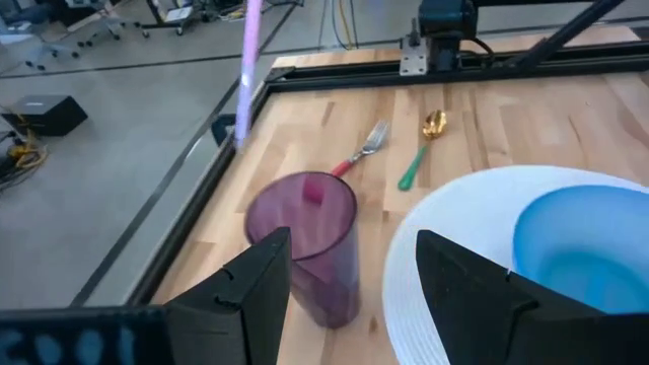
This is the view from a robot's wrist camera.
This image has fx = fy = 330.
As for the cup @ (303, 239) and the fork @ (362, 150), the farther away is the fork.
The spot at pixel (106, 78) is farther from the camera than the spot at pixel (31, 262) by 161.6 centimetres.
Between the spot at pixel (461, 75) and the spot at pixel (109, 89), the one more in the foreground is the spot at pixel (461, 75).
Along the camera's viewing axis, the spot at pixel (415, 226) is 41.2 centimetres out.
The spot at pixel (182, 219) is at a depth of 48.0 centimetres.
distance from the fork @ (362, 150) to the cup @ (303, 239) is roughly 25.5 centimetres
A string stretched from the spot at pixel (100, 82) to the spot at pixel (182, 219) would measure 373.1 centimetres.
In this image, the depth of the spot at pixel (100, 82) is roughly 334.4 centimetres.
